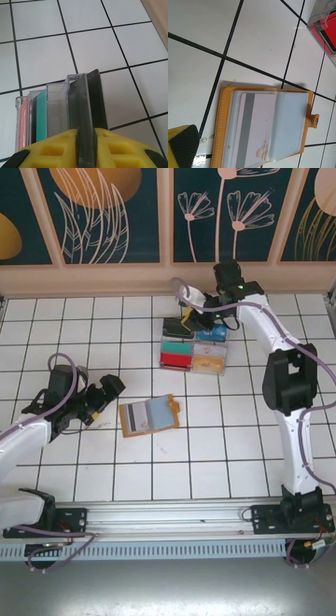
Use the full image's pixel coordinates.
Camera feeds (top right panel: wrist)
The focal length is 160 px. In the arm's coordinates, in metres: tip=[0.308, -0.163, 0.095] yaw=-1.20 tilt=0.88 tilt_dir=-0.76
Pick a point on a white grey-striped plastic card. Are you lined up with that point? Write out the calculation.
White grey-striped plastic card: pixel (249, 130)
Where the gripper would land, going straight down: (208, 103)
Offset right in the image: about 0.041 m
Offset up in the image: about -0.038 m
Image right, in the arm's axes = (cos(yaw), sin(yaw)) = (cos(-1.20), sin(-1.20)) = (0.362, -0.932)
Image up, in the arm's axes = (-sin(yaw), cos(yaw)) = (0.932, 0.362)
Move = offset right * image right + offset up * image up = 0.041 * (0.362, -0.932) + (-0.038) * (0.932, 0.362) = (-0.021, -0.052) m
Goal = tip + move = (0.308, -0.163) + (-0.021, -0.052) = (0.287, -0.215) m
Distance to move = sqrt((-0.021)^2 + (-0.052)^2) = 0.056 m
Lined up (within 0.02 m)? 0.056 >= 0.02, so no
